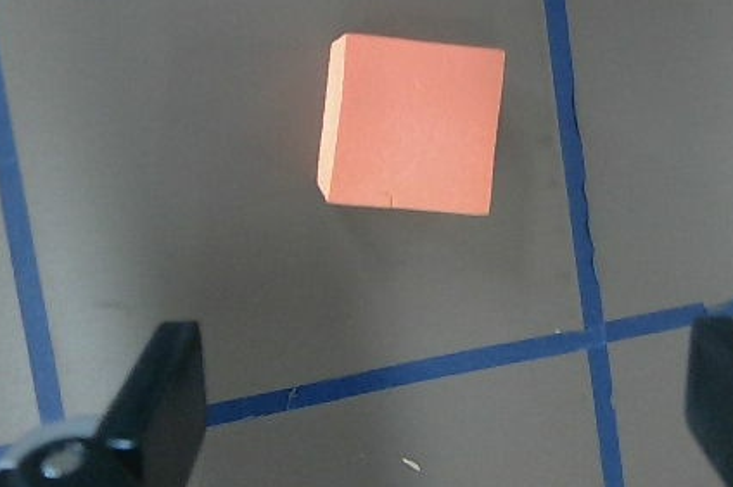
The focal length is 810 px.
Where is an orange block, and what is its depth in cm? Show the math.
Pixel: (412, 104)
Endpoints: (401, 208), (418, 42)
Size in pixels = √((418 − 401)² + (208 − 42)²) = 167 px
Real size ≈ 6.1 cm
Distance = focal length × real size ÷ size in pixels = 810 × 6.1 ÷ 167 = 29.6 cm
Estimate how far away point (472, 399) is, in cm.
36.7
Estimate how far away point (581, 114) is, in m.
0.364
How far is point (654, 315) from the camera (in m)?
0.375
